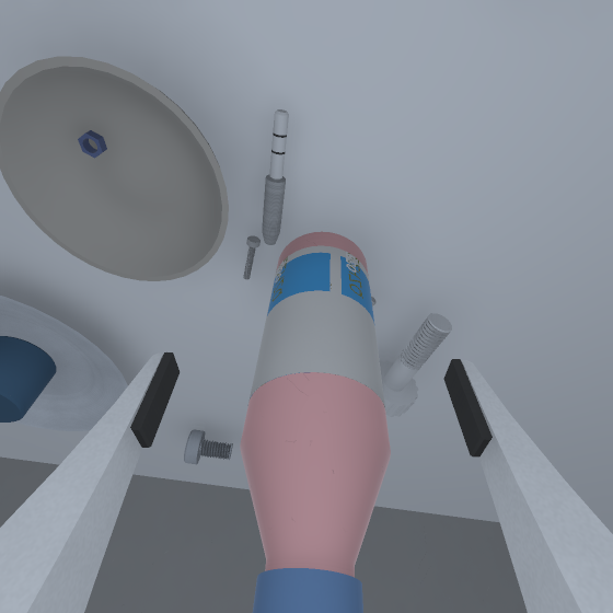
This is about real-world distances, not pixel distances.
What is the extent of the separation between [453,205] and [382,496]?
0.379 meters

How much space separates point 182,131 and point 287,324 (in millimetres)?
98

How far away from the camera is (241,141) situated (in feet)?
0.550

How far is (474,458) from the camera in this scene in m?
0.356

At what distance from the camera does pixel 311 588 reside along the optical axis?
0.288ft

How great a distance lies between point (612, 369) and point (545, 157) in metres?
0.186

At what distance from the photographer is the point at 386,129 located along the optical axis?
0.161m

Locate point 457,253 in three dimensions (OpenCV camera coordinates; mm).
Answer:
(86, -30, 201)

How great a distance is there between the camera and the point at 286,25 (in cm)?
13.8

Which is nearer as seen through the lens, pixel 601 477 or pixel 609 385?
pixel 609 385

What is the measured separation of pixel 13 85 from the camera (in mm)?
132

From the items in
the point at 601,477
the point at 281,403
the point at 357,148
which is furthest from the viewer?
the point at 601,477

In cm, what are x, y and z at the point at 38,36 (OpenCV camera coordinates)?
(-11.0, -11.1, 14.5)

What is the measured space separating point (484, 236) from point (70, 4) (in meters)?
0.213

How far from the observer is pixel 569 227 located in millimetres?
187

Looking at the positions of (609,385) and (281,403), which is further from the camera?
(609,385)

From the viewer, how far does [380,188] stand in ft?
0.587
